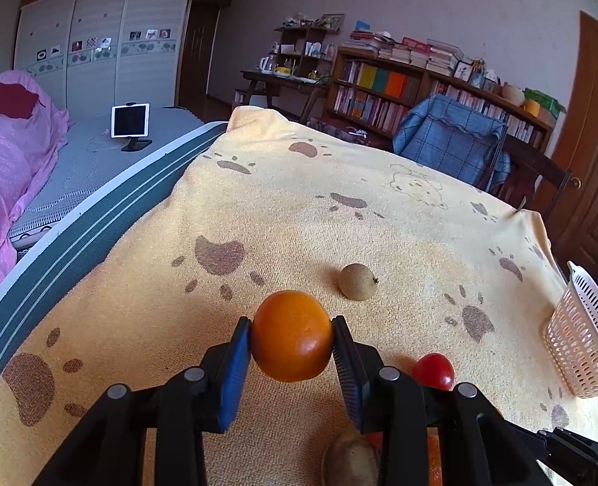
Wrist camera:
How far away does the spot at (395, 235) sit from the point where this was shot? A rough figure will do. 248 millimeters
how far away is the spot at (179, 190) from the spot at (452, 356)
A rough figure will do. 273 millimeters
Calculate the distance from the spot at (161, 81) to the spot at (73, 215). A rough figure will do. 3489 millimeters
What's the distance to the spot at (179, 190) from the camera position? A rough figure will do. 227 millimeters
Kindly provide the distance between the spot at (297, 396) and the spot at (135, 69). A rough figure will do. 3701 millimeters
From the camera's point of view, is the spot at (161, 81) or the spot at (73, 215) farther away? The spot at (161, 81)
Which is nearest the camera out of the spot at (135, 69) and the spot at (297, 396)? The spot at (297, 396)
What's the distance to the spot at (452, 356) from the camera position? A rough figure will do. 164 millimeters
